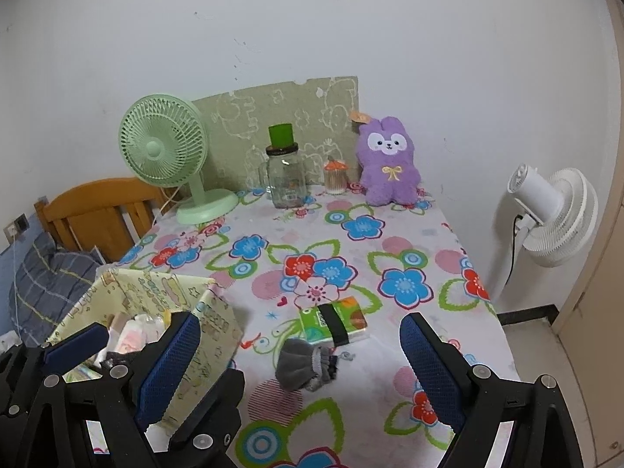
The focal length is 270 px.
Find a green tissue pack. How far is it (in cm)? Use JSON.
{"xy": [336, 320], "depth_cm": 29.7}
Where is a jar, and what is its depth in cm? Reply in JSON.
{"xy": [285, 181], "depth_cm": 57.3}
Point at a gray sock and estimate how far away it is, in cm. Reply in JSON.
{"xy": [306, 364], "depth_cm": 24.3}
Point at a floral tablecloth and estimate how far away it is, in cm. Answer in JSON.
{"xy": [345, 248], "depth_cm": 45.2}
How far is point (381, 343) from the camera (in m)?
0.287
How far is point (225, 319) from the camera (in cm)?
27.9
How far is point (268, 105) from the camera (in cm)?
61.7
